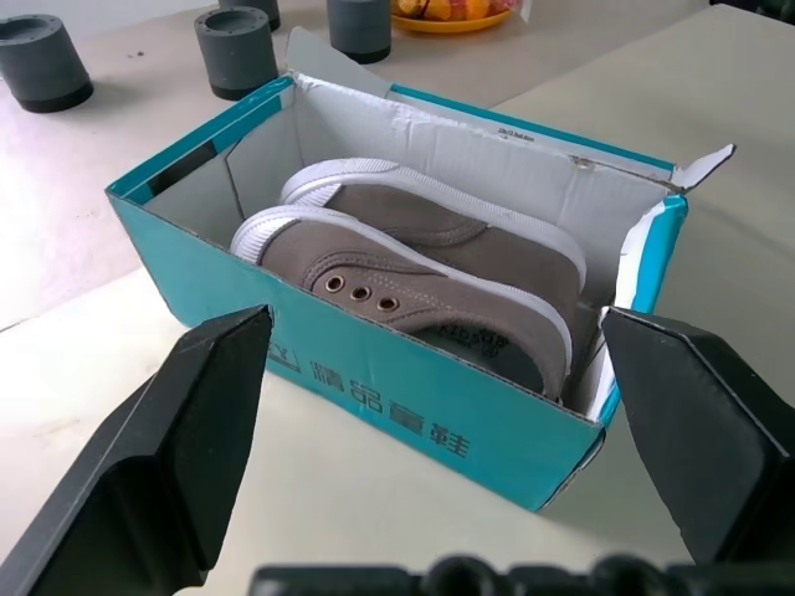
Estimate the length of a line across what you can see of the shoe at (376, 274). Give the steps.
Actual size ≈ 14.9 cm
Edge pixels: (250, 219), (571, 359)
Apparent size = √((571 - 250)² + (359 - 219)²) = 350 px
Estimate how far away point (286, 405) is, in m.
0.231
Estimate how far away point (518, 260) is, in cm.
22.7
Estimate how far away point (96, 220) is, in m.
0.324
